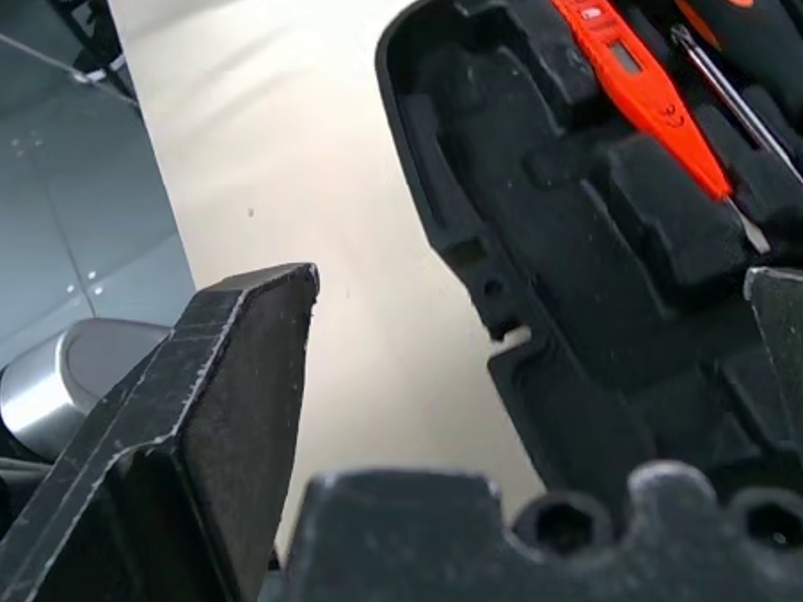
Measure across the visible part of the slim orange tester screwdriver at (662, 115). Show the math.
True span ≈ 1.6 cm
Edge pixels: (644, 130), (683, 99)
Apparent span = sqrt((683 - 644)^2 + (130 - 99)^2) = 50 px
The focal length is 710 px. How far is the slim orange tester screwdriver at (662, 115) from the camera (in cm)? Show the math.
Distance from the camera = focal length * true span / apparent span = 710 * 1.6 / 50 = 22.7 cm
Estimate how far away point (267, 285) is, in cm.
8.3
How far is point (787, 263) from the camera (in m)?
0.188
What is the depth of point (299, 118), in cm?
26.8
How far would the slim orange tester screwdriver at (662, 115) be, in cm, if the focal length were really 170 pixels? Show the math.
Distance from the camera = focal length * true span / apparent span = 170 * 1.6 / 50 = 5.4 cm
